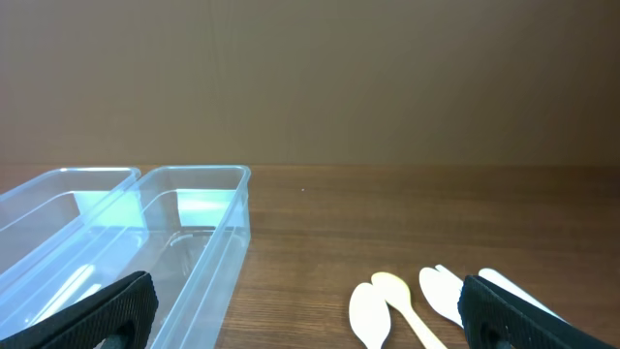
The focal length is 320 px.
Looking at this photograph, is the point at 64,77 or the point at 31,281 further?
the point at 64,77

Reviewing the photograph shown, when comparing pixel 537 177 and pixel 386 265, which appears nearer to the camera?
pixel 386 265

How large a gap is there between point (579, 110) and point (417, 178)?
0.298 meters

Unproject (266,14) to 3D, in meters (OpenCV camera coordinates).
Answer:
(-0.066, -0.261, 0.513)

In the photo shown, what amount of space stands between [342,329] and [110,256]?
0.927 feet

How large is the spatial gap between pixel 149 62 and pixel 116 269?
1.241 feet

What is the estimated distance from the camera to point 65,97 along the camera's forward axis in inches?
24.38

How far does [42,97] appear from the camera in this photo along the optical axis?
62.4cm

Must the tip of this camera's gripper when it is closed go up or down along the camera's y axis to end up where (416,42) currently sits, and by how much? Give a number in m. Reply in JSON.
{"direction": "up", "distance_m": 0.249}

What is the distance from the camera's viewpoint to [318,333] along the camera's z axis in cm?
28.5

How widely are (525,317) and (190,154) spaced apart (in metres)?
0.656

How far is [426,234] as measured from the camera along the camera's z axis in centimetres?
41.2

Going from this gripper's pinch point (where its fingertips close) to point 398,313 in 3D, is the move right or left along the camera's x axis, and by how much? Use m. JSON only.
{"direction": "right", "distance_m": 0.088}

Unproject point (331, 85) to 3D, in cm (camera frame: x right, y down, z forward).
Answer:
(4.4, -15.5, 55.7)

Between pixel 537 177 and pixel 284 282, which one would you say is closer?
pixel 284 282

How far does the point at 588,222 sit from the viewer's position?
16.54 inches

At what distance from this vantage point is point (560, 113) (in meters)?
0.539

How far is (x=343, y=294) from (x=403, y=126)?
1.173 ft

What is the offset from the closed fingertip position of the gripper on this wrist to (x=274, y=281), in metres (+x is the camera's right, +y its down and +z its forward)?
(-0.036, 0.084, 0.251)

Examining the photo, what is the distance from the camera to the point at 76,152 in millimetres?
678

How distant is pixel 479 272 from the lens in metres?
0.341

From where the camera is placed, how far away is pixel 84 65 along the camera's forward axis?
585 millimetres

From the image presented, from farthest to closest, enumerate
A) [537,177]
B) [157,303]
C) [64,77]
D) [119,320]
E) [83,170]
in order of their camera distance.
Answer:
[64,77], [537,177], [83,170], [157,303], [119,320]

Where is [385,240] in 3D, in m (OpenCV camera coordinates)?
(0.100, 0.086, 0.403)

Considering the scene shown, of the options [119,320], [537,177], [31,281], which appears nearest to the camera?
[119,320]

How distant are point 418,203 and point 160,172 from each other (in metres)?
0.368

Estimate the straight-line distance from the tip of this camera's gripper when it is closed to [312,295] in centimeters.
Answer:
24.9
